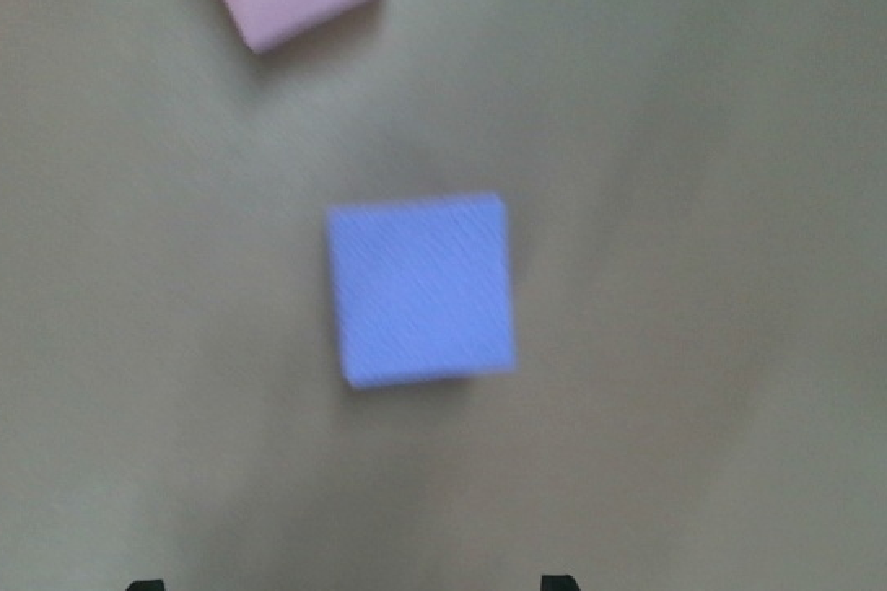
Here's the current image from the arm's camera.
How wide does the hand have to open to take the purple block at x=419, y=266 (cm)? Roughly is fine. Leave out the unit.
6
How far away from the viewer does the purple block at x=419, y=266 sit (cm)? Roughly is fine. Leave out the unit.
22
In this picture, how far from the camera is the pink block at x=279, y=0 (cm)? Roughly is fine. Leave out the unit.
22
